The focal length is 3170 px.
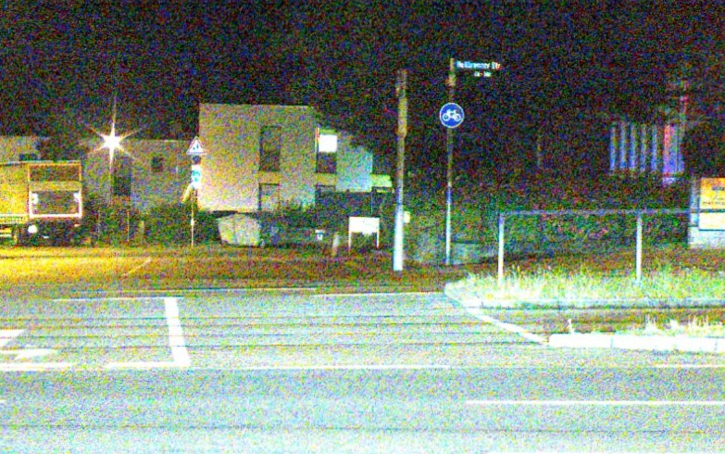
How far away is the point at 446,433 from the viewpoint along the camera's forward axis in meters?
18.4

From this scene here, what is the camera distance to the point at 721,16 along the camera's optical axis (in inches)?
2127

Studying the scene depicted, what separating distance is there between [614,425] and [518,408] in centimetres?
116

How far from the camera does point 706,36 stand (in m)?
54.1

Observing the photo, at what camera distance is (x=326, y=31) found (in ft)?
249

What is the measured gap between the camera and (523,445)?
1765 centimetres

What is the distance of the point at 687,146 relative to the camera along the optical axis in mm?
64936

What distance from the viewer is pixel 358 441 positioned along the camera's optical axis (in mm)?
17911

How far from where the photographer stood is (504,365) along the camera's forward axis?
939 inches

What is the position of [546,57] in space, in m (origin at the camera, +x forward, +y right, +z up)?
(58.01, 3.36, 3.06)

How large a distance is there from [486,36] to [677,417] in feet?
130

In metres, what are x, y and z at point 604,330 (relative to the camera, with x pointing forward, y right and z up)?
(28.58, 2.18, -0.92)

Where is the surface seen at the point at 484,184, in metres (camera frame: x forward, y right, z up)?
(59.94, 2.32, 0.79)

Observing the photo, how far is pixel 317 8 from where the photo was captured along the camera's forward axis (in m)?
79.7
